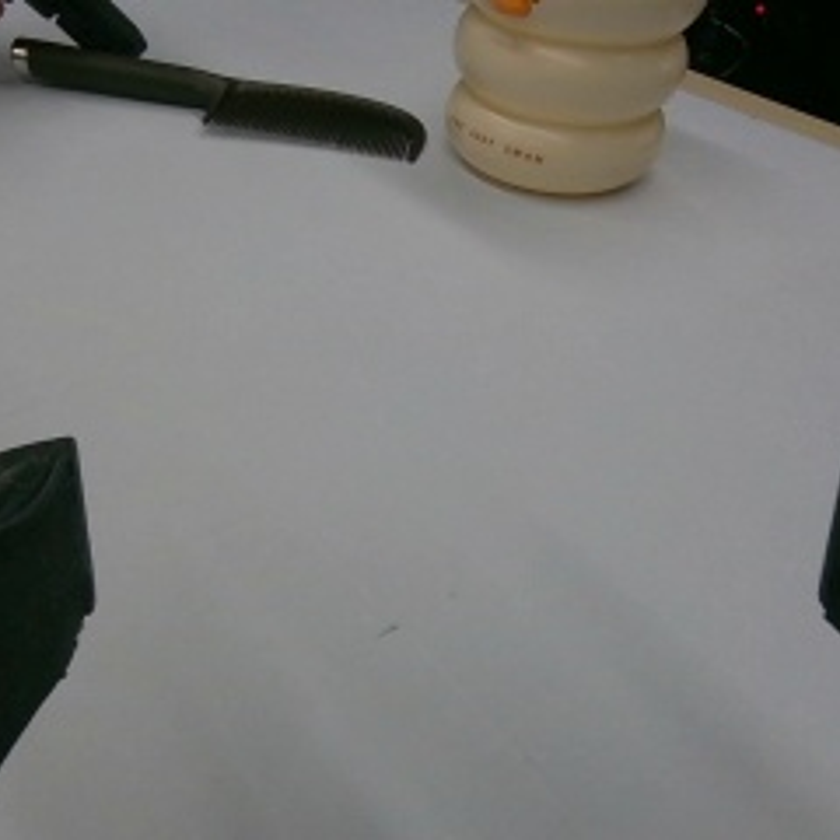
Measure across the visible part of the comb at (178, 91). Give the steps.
Actual size: about 21.8 cm
Edges: (17, 63), (423, 135)
Size in the image = sqrt((423 - 17)^2 + (135 - 63)^2) = 412 px
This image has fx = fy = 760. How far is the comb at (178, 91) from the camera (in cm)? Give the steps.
Distance from the camera = focal length * actual size / size in the image = 760 * 21.8 / 412 = 40.2 cm
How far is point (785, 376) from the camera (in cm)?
26.2
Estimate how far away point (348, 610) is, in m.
0.18
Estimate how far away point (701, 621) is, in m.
0.19
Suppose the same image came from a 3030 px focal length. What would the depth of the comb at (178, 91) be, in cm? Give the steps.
Distance from the camera = focal length * actual size / size in the image = 3030 * 21.8 / 412 = 160.3 cm
